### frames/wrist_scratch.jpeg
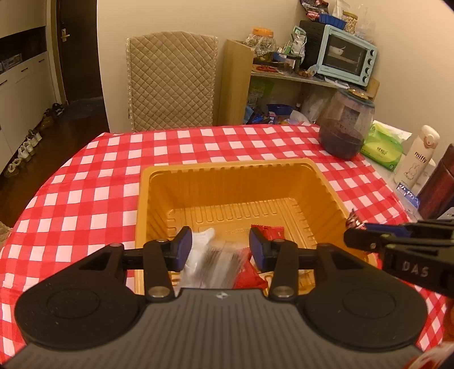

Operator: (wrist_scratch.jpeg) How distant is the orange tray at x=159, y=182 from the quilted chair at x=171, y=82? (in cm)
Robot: 80.0 centimetres
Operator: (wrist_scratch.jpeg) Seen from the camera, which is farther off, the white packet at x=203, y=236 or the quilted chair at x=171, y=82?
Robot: the quilted chair
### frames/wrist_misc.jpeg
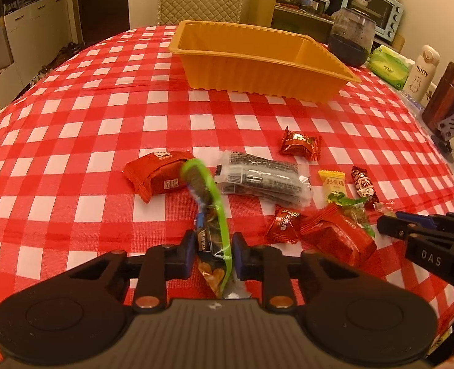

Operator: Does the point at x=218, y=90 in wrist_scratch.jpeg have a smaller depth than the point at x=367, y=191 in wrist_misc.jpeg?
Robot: no
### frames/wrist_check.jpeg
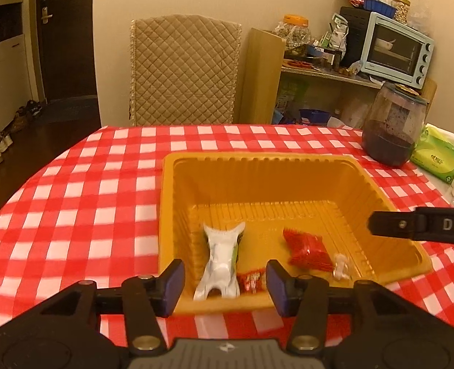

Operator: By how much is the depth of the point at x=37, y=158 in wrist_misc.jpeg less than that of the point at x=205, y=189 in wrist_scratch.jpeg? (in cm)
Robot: 11.9 centimetres
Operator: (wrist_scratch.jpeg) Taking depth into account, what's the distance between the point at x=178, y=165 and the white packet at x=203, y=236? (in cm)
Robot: 10.5 centimetres
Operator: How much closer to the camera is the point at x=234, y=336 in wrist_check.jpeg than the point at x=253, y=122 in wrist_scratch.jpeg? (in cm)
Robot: 82.5 centimetres
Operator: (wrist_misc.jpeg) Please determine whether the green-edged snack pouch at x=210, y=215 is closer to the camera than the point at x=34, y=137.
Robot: yes
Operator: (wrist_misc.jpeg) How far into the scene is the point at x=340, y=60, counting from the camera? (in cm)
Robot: 51.2 centimetres
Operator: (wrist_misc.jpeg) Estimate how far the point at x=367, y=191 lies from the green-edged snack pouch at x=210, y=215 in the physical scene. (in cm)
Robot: 17.7 centimetres
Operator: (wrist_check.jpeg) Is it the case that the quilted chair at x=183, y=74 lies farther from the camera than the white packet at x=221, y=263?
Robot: yes
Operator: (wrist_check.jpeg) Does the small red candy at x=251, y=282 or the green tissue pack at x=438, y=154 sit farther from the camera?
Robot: the green tissue pack
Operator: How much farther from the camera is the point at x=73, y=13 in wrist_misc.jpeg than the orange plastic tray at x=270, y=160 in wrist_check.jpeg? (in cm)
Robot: 139.8 centimetres
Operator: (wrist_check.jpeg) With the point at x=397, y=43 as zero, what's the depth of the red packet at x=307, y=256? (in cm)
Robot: -71.6 centimetres
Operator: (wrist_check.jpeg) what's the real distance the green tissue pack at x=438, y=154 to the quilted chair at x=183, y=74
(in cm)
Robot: 91.4 centimetres
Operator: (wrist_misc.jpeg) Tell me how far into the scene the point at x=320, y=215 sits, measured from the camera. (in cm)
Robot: 18.6 centimetres
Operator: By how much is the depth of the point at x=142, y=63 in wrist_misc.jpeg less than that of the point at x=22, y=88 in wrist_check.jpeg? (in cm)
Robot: 172.1 centimetres
